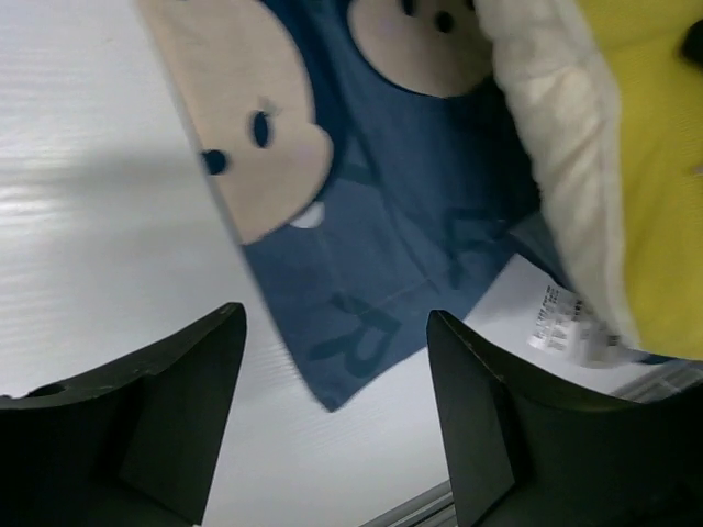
Input: Given the surface at (634, 210) and the surface at (266, 81), return the one farther from the camera.
Output: The surface at (266, 81).
Input: Given the surface at (193, 474) and the surface at (264, 492), return the one farther from the camera.
Output: The surface at (264, 492).
Input: Given the surface at (294, 379) and the surface at (193, 202), return the one farther from the camera.
Output: The surface at (294, 379).
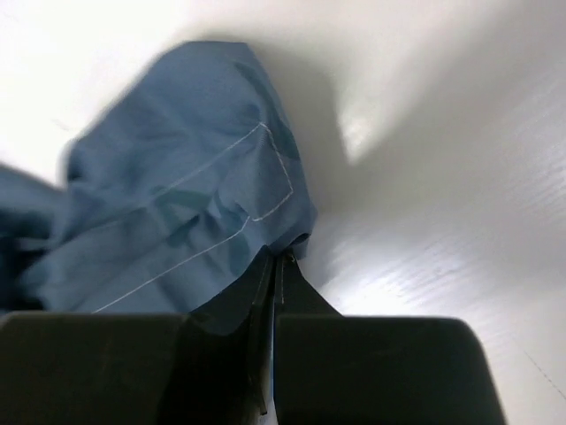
Input: Given the surface at (322, 149) and the surface at (538, 43), return the one farther from the camera.
Output: The surface at (322, 149).
Input: Given the surface at (153, 144) and the surface at (65, 239), return the one farther from the camera.
Output: The surface at (65, 239).
Input: Given the surface at (126, 100) and the surface at (362, 77), return the one farther from the camera.
Output: The surface at (126, 100).
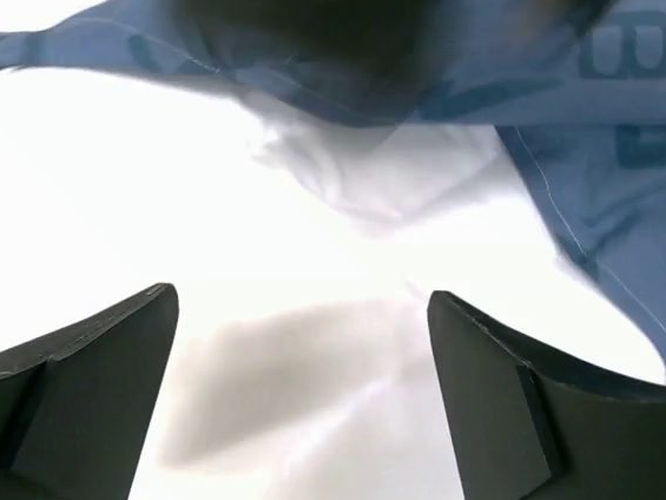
Input: Given the surface at (441, 316) and the surface at (470, 432), return the one farther from the camera.
Output: The surface at (441, 316).
Input: Given the surface at (55, 473) and the surface at (159, 59), return the one farther from the camera.
Output: The surface at (159, 59).
Input: Given the surface at (507, 335) and the surface at (153, 447), return the one farther from the camera.
Output: The surface at (153, 447).
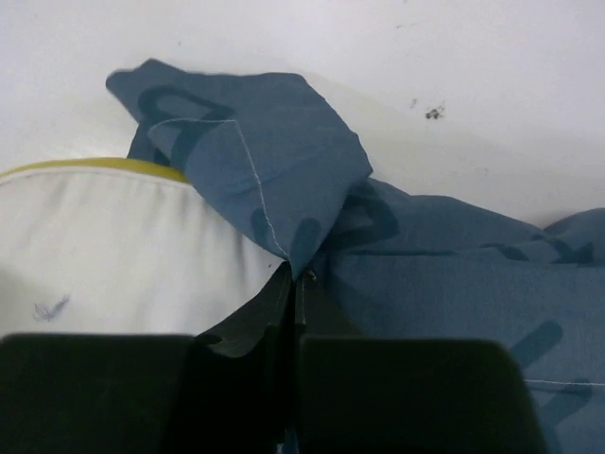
Input: Given the surface at (210, 50) and the surface at (591, 299), return the one farther from the camera.
Output: The surface at (210, 50).
Input: Given the surface at (544, 181) and the surface at (206, 131), return the one farther from the camera.
Output: The surface at (544, 181).
Input: Given the surface at (336, 183) and the surface at (67, 44), return the one farther from the camera.
Output: The surface at (67, 44).
